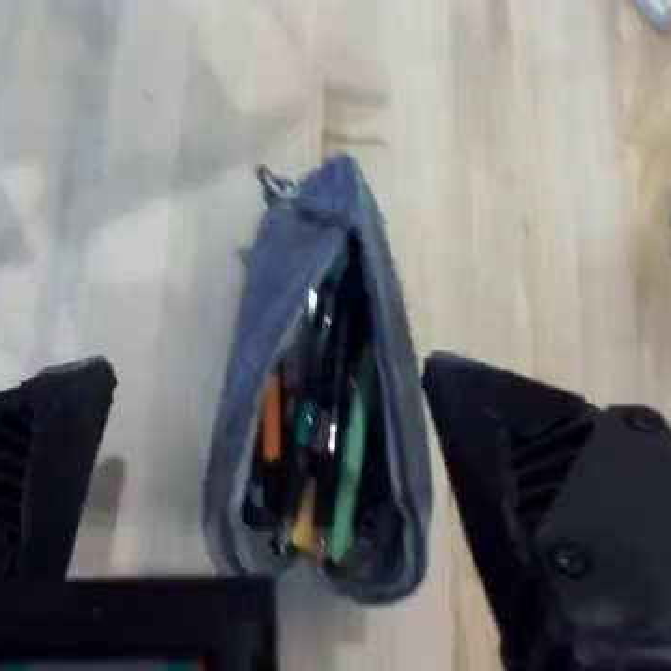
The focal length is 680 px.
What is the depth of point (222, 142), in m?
0.432
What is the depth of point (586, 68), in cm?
50.2
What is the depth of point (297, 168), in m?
0.438
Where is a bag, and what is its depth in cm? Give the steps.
Location: (317, 403)
Opposite edges: (317, 166), (317, 560)
Span in the image = 560 - 166 = 394 px
Physical span ≈ 21.5 cm
Distance = focal length · physical span / span in the image = 680 · 21.5 / 394 = 37.1 cm
